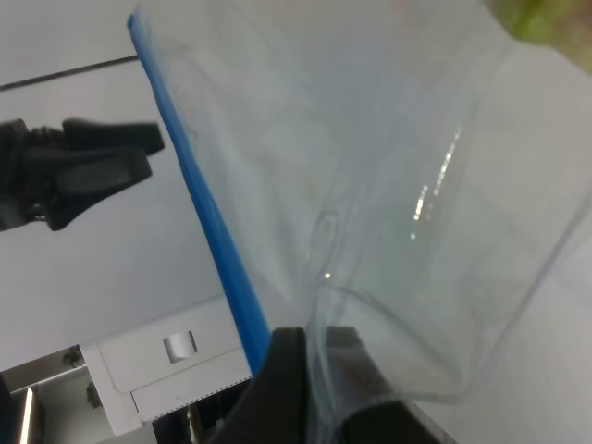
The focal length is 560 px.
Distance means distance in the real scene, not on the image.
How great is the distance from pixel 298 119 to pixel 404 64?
0.088m

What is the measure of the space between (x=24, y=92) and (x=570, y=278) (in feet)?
2.131

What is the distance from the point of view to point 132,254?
2.745ft

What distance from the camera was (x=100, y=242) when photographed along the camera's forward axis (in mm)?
812

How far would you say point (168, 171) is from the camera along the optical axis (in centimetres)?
79.0

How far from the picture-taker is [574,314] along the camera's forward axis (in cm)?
28.2

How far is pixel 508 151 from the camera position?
310 millimetres

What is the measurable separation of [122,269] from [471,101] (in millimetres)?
644

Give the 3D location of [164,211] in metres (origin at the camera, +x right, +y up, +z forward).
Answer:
(-0.190, 0.021, 0.817)

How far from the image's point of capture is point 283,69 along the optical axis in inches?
16.85

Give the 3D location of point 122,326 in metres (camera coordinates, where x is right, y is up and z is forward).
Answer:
(-0.272, -0.159, 0.889)

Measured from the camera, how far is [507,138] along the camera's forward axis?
1.018 ft

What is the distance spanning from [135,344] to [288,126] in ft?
3.155

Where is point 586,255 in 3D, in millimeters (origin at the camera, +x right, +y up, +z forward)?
(140, -14, 269)

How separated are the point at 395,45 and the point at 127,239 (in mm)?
568

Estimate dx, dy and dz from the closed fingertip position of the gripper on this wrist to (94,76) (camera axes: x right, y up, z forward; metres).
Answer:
(-0.254, 0.218, 0.585)

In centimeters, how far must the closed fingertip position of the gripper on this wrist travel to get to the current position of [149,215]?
72.8

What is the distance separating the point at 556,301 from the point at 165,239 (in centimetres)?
64.2

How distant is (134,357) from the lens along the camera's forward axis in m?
1.255

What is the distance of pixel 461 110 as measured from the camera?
1.090ft
